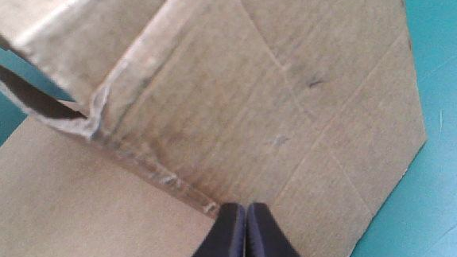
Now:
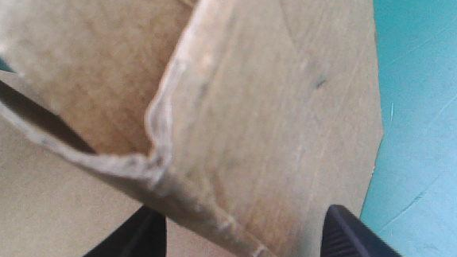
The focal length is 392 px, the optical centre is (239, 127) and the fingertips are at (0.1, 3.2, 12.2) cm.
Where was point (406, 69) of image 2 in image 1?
[452, 75]
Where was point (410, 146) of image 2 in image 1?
out of view
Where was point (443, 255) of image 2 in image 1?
out of view
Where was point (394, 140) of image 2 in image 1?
[443, 147]
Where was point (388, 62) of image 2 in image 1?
[432, 69]
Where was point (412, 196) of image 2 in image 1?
out of view
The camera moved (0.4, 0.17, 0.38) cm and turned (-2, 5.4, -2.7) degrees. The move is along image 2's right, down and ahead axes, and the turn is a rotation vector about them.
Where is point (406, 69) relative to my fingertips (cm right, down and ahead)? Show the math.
Same point in image 1: (452, 75)
Lens distortion: small
Corrected for the turn = (452, 75) rotated by (2, -5.4, 2.7) degrees = (410, 73)
Disparity in x = 410 − 406 = 4 px, too small to triangulate
Depth ≈ 24.5 cm
Right of the camera = (x − centre x) × depth / focal length = (406 − 239) × 24.5 / 392 = 10.4 cm
Down from the camera = (y − centre y) × depth / focal length = (69 − 127) × 24.5 / 392 = -3.6 cm
Offset = (right, down, depth) − fingertips = (10.4, -3.6, 24.5) − (0.1, 3.2, 12.2) = (10.3, -6.8, 12.3) cm
Would closing now pinch that exact spot? no
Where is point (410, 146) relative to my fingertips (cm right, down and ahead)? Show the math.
Same point in image 1: out of view, so can't triangulate
Depth ≈ 22.3 cm
Right of the camera = (x − centre x) × depth / focal length = (410 − 239) × 22.3 / 392 = 9.7 cm
Down from the camera = (y − centre y) × depth / focal length = (146 − 127) × 22.3 / 392 = 1.1 cm
Offset = (right, down, depth) − fingertips = (9.7, 1.1, 22.3) − (0.1, 3.2, 12.2) = (9.6, -2.1, 10.1) cm
Would closing now pinch that exact spot? no
